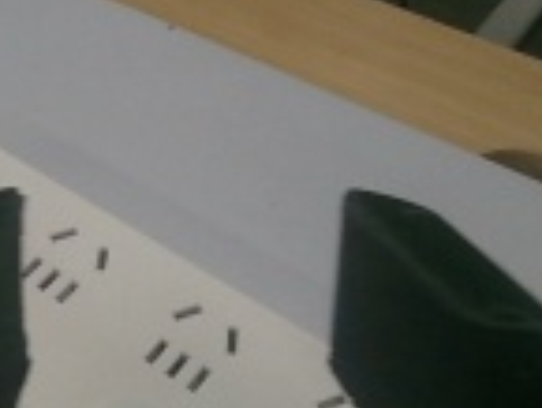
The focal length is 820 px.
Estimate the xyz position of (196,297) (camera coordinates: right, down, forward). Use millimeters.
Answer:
(-20, 24, 213)

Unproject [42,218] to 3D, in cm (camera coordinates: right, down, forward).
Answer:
(-6.4, 0.4, 22.0)

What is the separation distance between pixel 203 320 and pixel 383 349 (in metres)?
0.120

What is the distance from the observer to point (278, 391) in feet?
0.655

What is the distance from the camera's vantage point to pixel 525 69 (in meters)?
0.384

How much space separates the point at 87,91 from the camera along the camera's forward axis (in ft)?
0.998

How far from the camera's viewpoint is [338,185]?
29.3 centimetres

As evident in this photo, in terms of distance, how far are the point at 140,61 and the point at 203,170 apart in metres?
0.062

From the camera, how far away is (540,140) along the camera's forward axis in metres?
0.353

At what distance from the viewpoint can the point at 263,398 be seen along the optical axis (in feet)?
0.648

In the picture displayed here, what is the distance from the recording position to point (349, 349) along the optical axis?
10.2 centimetres

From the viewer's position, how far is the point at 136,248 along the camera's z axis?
0.220 m

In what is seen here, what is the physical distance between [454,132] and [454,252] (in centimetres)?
26.5

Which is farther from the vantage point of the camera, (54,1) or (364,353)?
(54,1)

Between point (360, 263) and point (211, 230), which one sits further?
point (211, 230)

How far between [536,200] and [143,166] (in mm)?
135

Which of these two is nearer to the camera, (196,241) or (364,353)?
(364,353)

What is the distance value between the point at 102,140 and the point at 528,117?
179mm

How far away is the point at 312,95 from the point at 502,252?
0.089 meters

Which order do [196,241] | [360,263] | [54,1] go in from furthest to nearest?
[54,1] > [196,241] > [360,263]

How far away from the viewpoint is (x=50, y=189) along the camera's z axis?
22.8cm

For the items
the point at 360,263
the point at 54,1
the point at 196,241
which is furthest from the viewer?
the point at 54,1

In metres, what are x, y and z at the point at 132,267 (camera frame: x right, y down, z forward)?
(-0.037, 0.017, 0.215)
